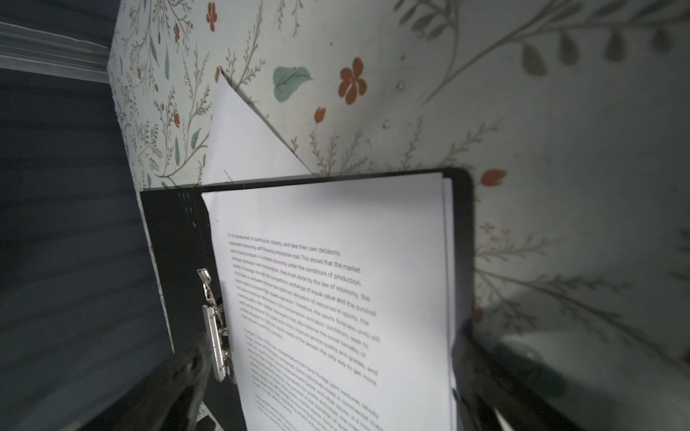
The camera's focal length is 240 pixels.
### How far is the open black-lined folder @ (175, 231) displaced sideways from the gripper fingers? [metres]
Left: 0.199 metres.

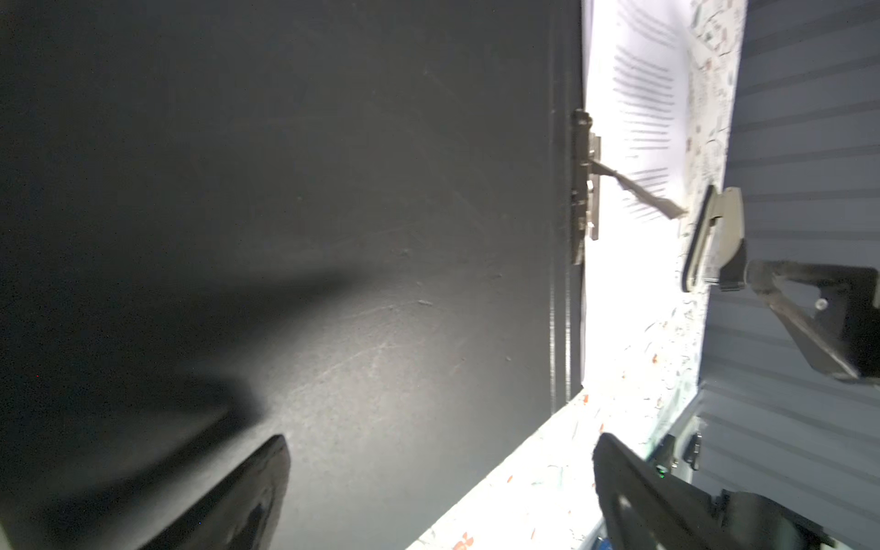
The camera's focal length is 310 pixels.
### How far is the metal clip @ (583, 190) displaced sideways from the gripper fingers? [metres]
Right: 0.108 metres.

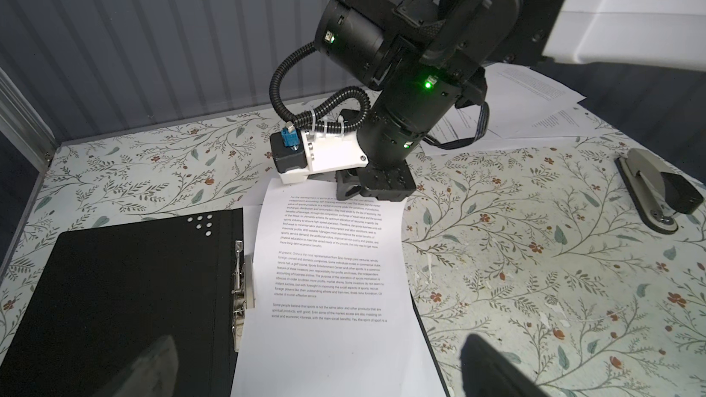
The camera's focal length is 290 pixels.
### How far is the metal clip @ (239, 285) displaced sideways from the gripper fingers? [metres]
Left: 0.100 metres.

